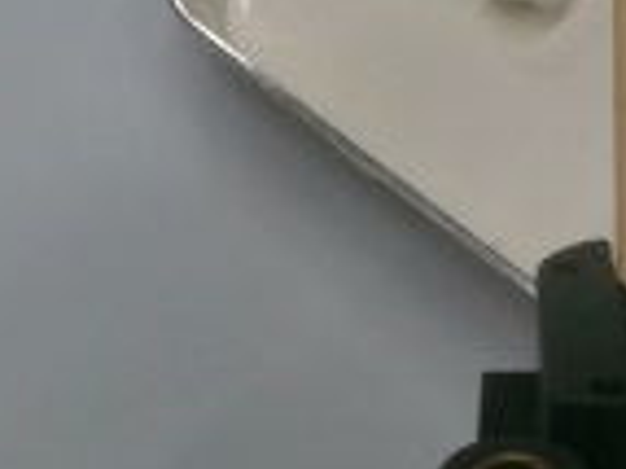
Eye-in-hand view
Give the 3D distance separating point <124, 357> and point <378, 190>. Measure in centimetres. 5.5 centimetres.
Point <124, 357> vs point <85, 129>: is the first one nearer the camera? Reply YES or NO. YES.
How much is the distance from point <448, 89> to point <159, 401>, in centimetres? 8.2 centimetres.
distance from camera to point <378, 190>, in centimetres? 18.7 centimetres.
